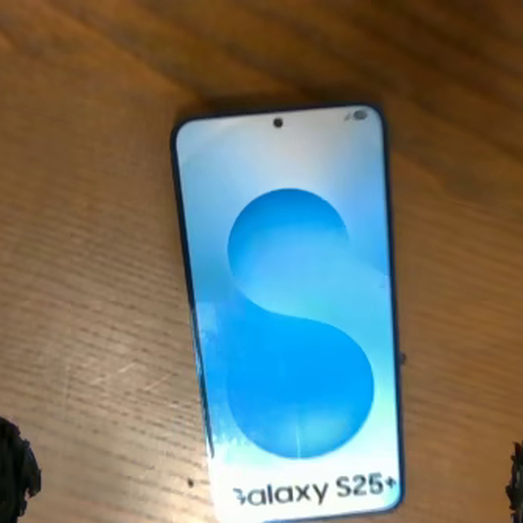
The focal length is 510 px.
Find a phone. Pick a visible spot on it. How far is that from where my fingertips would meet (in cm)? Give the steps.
Where the fingertips would meet: at (269, 462), depth: about 9.5 cm
Phone: at (279, 171), depth: about 17.6 cm
Ahead = object depth - fingertip depth = 17.6 - 9.5 = 8.1 cm
Right of the fingertips: about 0.3 cm
Down from the fingertips: about -7.2 cm
Total distance = sqrt(ahead^2 + right^2 + down^2) = sqrt(8.1^2 + 0.3^2 + (-7.2)^2) = 10.8 cm
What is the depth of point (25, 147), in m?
0.178
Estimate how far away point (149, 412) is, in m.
0.198
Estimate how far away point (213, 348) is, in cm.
18.5
